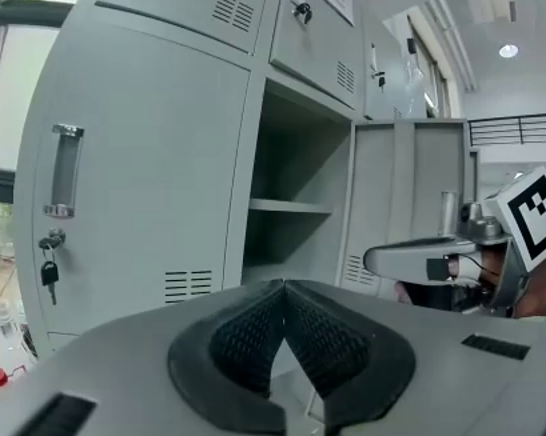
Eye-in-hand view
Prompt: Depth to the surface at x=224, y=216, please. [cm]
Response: 29.8 centimeters

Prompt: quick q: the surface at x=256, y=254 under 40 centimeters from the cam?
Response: no

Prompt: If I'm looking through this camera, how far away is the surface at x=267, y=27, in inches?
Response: 10.7 inches

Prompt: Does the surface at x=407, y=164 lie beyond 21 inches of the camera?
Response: no

